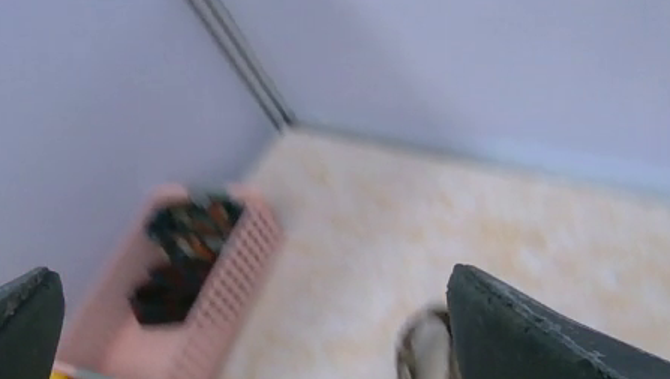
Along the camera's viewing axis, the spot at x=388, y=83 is 85 centimetres out.
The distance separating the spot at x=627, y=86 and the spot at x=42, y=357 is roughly 63 centimetres.
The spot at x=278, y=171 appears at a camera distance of 97 centimetres.
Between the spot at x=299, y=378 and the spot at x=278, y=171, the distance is 35 centimetres.
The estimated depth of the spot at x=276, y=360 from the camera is 75 centimetres.
